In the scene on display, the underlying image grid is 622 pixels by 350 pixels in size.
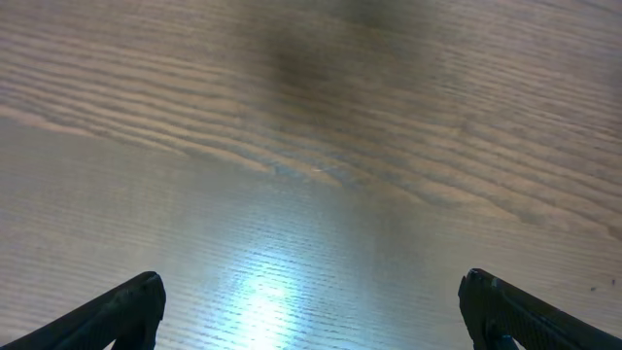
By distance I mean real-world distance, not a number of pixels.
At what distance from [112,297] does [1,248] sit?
30.3 centimetres

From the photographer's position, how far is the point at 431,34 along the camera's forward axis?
275mm

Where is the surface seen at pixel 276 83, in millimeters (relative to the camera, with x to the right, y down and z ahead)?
(-32, -80, 274)

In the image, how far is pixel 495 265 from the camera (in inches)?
10.96

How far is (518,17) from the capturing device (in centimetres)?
27.6

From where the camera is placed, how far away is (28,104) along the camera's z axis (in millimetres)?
271

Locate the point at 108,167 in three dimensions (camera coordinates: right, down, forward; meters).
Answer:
(-0.179, -0.007, 0.273)

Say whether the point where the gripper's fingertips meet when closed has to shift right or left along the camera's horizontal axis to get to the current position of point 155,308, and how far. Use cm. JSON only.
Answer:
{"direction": "left", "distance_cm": 4.5}

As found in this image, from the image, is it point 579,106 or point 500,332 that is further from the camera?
point 579,106

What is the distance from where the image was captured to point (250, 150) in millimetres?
274

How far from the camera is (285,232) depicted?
0.276m

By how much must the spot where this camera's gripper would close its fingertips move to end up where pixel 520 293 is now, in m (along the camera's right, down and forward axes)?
(0.050, -0.006, -0.021)

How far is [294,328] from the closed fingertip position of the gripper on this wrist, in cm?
20.8

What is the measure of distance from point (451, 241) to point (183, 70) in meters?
0.278

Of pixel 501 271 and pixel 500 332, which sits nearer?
pixel 500 332

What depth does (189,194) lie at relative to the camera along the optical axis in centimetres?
27.4

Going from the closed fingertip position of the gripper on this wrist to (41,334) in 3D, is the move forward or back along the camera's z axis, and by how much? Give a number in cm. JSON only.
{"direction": "back", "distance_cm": 3.7}

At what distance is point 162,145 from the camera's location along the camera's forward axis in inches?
10.76

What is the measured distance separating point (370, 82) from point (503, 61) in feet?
0.392

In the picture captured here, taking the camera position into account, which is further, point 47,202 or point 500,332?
point 47,202

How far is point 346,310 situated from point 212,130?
196mm

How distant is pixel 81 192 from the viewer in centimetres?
27.3

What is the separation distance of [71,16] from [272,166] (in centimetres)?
21.8

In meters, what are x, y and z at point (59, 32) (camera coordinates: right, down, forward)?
(-0.220, -0.124, 0.271)

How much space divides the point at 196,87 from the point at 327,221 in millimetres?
162
